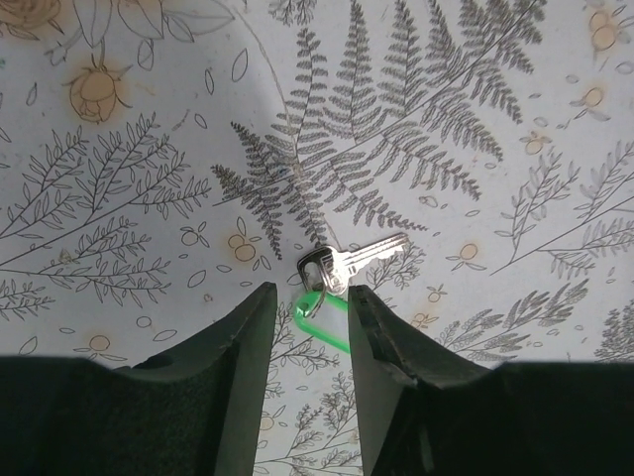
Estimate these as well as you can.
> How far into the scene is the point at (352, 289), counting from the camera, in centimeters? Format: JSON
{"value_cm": 15.9}
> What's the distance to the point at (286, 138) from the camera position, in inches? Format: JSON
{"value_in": 6.2}
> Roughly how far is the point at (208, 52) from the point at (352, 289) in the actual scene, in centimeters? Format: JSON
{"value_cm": 10.8}
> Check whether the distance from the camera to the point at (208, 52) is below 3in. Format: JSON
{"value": false}
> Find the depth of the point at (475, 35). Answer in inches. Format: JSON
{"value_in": 6.2}
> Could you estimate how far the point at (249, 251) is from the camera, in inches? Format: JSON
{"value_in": 6.7}
